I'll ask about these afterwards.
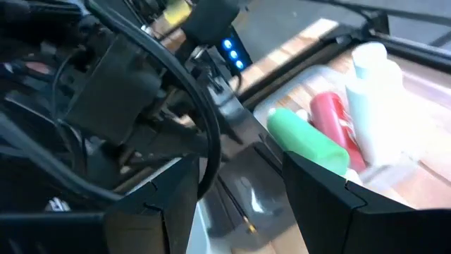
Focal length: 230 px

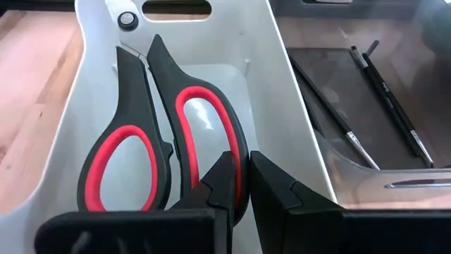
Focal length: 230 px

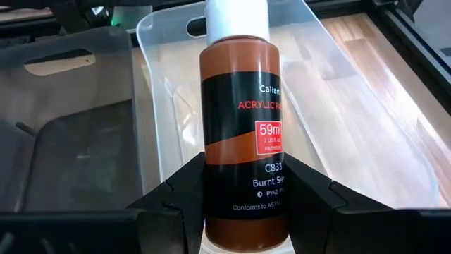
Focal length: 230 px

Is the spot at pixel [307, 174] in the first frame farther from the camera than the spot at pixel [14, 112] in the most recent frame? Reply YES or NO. NO
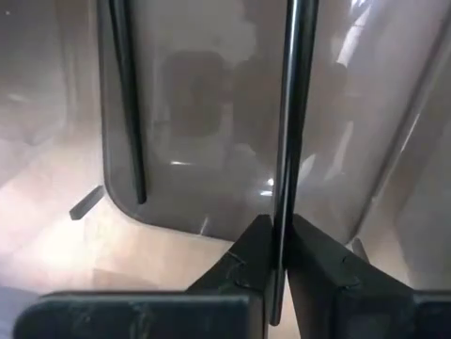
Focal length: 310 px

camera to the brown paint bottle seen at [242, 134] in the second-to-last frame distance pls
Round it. 8 centimeters
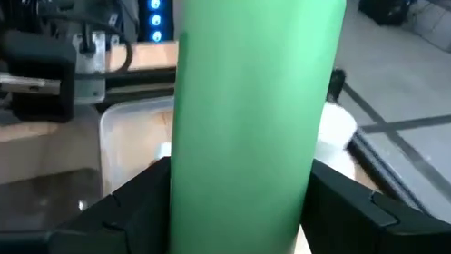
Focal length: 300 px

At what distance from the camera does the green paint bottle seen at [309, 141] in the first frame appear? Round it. 27 centimeters
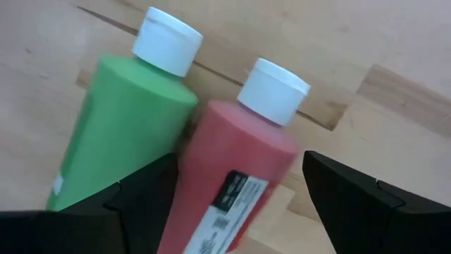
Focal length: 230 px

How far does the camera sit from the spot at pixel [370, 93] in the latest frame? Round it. 13 centimeters
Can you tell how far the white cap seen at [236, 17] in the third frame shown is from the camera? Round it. 9 centimeters
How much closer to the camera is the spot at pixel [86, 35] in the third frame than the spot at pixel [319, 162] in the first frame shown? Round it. 6 centimeters
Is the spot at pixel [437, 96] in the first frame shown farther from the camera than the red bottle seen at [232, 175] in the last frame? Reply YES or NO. YES
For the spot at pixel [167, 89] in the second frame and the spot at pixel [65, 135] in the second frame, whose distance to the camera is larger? the spot at pixel [65, 135] in the second frame
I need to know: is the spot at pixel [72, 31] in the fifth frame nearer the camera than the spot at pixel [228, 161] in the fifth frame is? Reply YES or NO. NO
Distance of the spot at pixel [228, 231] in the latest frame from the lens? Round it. 10 centimeters
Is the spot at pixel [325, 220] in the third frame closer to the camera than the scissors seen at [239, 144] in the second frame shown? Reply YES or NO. YES
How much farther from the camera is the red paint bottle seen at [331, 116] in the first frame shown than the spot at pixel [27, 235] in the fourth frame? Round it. 16 centimeters
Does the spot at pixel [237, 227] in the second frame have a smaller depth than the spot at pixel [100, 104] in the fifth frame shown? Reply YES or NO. YES
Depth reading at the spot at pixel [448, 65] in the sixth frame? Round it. 12 centimeters
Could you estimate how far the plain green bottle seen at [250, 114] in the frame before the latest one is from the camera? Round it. 7 centimeters
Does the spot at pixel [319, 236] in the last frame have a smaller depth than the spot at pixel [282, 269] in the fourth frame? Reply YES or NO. NO
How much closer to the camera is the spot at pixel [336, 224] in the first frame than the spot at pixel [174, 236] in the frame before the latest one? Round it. 2 centimeters
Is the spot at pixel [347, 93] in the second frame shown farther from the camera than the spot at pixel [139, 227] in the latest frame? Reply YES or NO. YES
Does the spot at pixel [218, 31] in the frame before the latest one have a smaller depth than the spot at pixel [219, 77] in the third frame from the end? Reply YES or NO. YES
